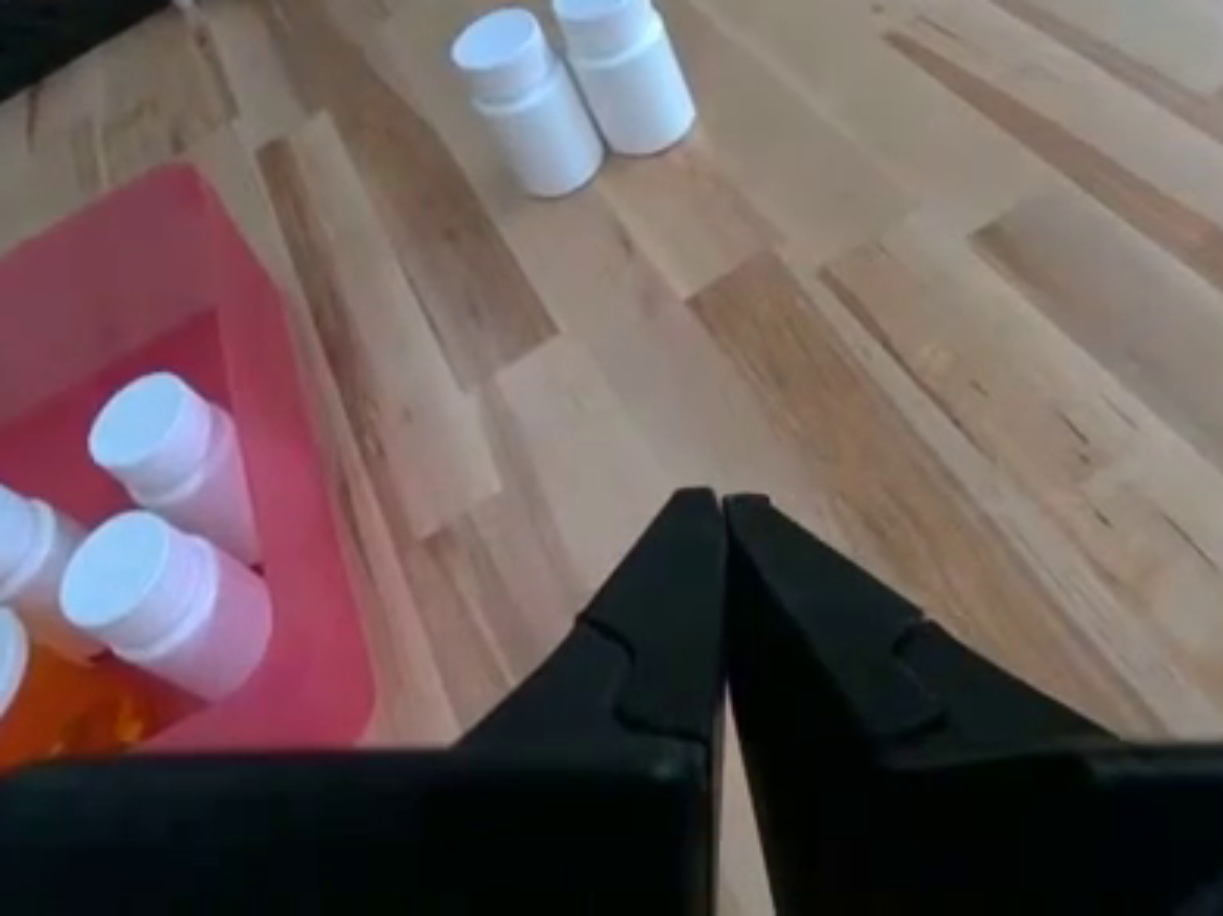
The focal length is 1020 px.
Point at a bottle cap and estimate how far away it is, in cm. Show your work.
Position in the image: (136, 573)
Edges: (103, 643), (165, 520)
Span in the image = √((165 - 103)² + (643 - 520)²) = 138 px
Real span ≈ 3.6 cm
Depth = focal length × real span / span in the image = 1020 × 3.6 / 138 = 26.6 cm
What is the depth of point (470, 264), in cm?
42.2
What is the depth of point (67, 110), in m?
0.629
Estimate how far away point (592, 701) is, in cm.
6.3
